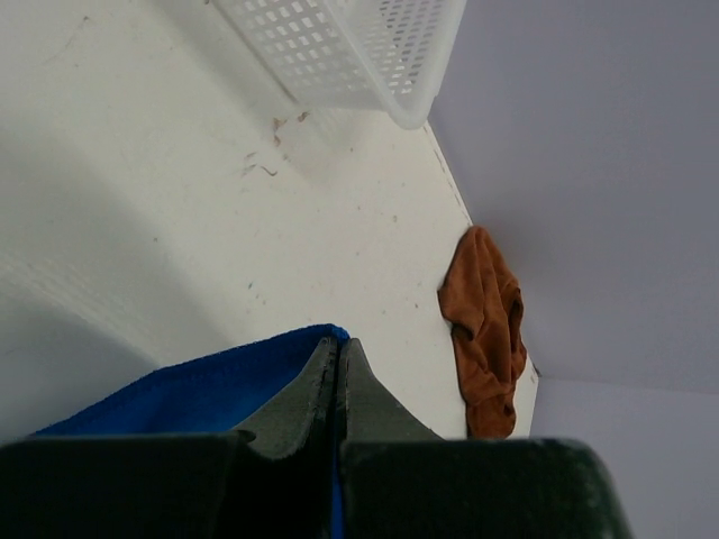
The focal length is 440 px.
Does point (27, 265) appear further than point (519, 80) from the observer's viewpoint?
No

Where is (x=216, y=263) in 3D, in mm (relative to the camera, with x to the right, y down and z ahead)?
(-103, -7, 298)

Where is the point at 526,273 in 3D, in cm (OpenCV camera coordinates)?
(27.2, 0.0, 74.4)

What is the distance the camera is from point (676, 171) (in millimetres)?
510

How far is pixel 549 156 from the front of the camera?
1.825 feet

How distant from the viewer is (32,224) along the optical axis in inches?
8.38

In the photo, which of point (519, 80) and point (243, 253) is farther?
point (519, 80)

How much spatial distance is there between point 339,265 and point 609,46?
0.35 metres

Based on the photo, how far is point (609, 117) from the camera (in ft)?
1.61

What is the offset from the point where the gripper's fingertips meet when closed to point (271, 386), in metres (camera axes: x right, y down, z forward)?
(-0.029, 0.020, 0.023)

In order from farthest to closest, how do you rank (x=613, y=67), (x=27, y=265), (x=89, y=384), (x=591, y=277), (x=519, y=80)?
(x=591, y=277) > (x=519, y=80) > (x=613, y=67) > (x=89, y=384) > (x=27, y=265)

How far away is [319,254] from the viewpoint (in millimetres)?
384

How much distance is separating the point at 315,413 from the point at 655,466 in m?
0.95

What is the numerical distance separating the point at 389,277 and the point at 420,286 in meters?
0.07

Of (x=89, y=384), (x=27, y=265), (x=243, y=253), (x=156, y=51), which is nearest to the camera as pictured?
(x=27, y=265)

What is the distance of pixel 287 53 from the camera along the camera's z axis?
0.31m

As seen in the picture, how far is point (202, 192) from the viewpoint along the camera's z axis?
11.46 inches

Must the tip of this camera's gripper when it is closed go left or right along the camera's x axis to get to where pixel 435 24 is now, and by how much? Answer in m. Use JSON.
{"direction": "right", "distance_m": 0.067}

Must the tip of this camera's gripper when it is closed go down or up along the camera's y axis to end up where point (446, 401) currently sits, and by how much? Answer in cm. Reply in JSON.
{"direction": "down", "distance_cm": 14.6}

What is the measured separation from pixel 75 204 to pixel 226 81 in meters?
0.14

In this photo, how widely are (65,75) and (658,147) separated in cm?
56.4

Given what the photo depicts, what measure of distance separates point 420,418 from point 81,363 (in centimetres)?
38.3

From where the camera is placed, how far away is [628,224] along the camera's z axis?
0.59 m

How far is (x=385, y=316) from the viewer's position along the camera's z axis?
46.7 cm

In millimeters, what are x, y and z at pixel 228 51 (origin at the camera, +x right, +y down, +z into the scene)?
(-99, -159, 311)

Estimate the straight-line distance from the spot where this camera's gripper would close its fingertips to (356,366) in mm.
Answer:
34
